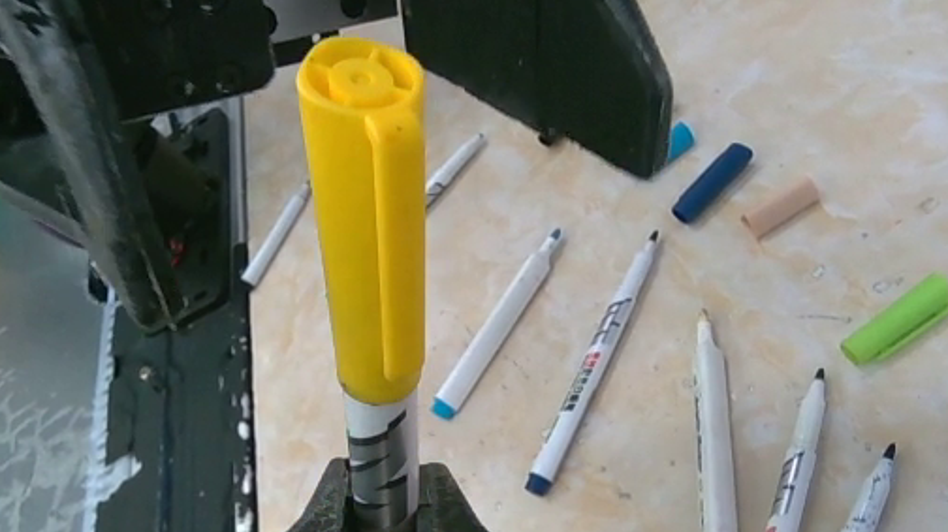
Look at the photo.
In terms of distance to the camera, which is greater: the thin white pen barrel seen at (384, 438) or the yellow cap seen at (358, 85)?
the thin white pen barrel
How long is the yellow cap seen at (358, 85)? Report lengths in centimetres. Round it.
approx. 4 cm
What's the yellow cap seen at (358, 85)'s width? Report lengths in centimetres. Round it.
approx. 1 cm
